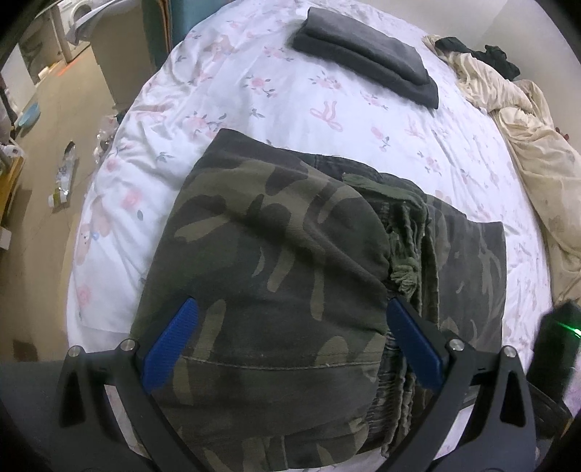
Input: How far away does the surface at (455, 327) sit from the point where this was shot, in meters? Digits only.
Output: 0.195
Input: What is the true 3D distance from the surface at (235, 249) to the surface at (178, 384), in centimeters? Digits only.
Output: 8.9
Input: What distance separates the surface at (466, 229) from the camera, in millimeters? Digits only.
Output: 235
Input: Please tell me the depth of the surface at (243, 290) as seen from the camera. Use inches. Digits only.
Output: 4.9
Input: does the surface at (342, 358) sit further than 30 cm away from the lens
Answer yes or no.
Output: No
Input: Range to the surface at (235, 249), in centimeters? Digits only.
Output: 13.2
